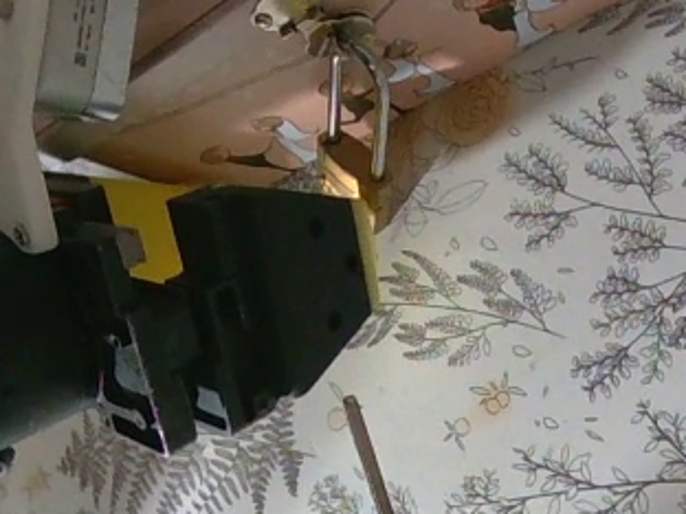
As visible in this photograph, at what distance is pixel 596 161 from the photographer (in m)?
0.25

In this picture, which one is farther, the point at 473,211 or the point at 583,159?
the point at 473,211

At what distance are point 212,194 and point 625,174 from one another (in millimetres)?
116

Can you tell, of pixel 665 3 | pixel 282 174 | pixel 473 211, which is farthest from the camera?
pixel 282 174

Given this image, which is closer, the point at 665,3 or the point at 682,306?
the point at 682,306

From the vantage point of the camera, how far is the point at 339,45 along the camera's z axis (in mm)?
253

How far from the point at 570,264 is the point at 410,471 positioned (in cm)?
8.4

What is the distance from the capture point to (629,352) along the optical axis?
230 millimetres

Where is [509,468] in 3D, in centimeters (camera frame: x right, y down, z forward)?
(4.9, 6.3, 24.8)

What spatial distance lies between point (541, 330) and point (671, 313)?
40 millimetres

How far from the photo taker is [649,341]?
0.746ft

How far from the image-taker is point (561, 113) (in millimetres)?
262

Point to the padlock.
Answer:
(350, 185)

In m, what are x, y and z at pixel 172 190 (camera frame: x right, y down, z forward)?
(-0.060, -0.024, 0.317)

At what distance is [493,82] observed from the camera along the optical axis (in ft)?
0.93

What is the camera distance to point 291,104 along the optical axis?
29.0 centimetres

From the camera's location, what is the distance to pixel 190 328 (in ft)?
0.74

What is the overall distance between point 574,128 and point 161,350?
137mm
